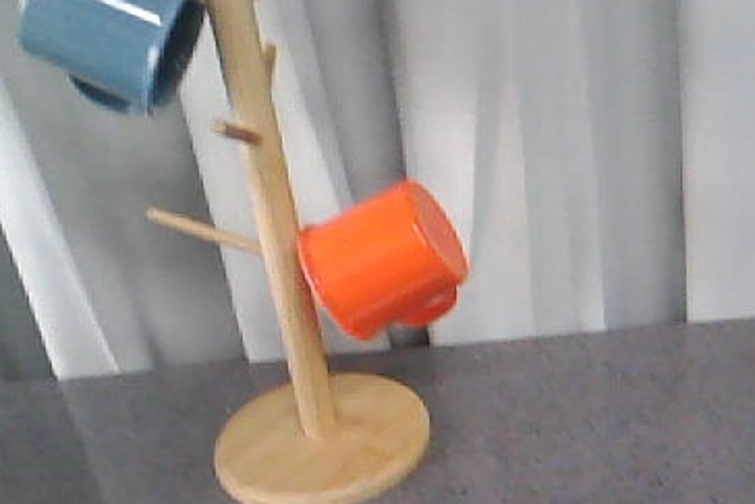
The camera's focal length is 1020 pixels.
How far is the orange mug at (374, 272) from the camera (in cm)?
58.2
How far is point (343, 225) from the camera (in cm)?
54.6
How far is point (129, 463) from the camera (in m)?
0.638
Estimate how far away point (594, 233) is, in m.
0.692
